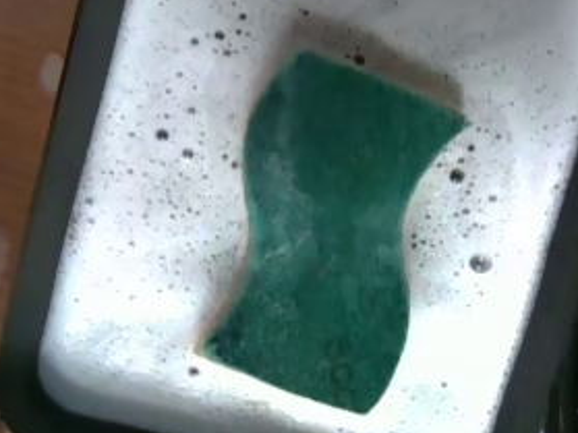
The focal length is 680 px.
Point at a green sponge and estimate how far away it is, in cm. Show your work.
Location: (347, 137)
Endpoints: (284, 388), (370, 74)
Size in pixels = √((370 - 284)² + (388 - 74)²) = 326 px
Physical size ≈ 11.6 cm
Depth = focal length × physical size / size in pixels = 680 × 11.6 / 326 = 24.2 cm
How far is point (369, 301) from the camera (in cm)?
24.4
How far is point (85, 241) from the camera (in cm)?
24.6
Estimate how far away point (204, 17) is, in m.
0.241
